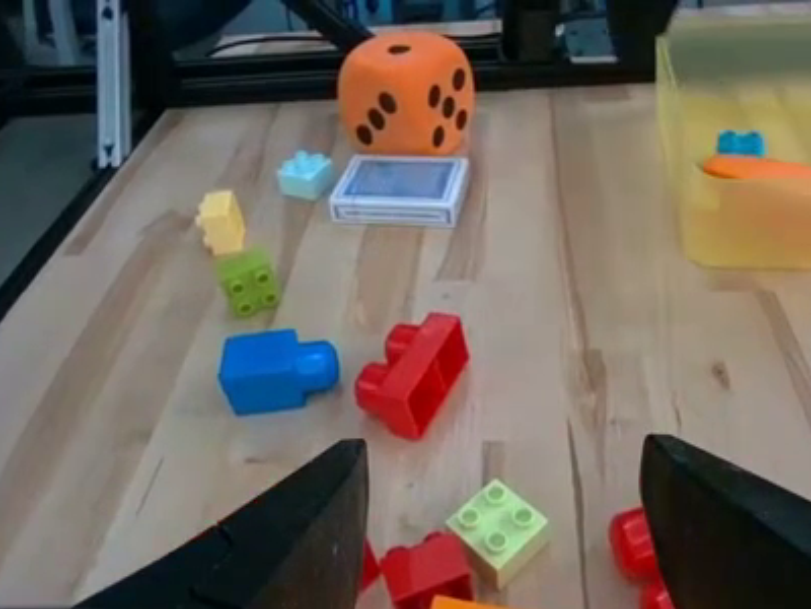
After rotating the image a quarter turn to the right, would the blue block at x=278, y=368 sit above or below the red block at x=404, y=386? above
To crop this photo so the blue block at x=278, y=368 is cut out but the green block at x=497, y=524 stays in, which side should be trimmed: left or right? left
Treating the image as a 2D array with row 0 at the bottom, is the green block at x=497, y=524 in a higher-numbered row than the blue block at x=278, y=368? no
